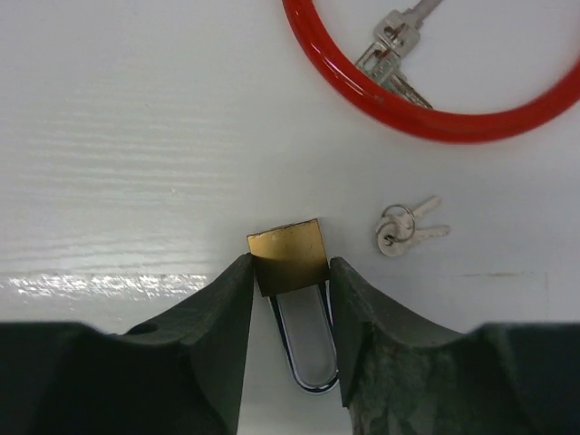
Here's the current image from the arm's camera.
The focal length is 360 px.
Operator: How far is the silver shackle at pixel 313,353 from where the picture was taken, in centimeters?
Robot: About 15.2cm.
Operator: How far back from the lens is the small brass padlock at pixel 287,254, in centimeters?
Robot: Somewhere near 14.3cm.
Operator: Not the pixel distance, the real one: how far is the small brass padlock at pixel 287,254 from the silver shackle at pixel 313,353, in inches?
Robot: roughly 1.8in
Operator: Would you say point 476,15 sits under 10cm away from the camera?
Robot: No.
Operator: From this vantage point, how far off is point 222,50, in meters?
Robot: The depth is 0.154m.
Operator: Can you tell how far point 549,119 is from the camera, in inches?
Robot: 6.2in or so.
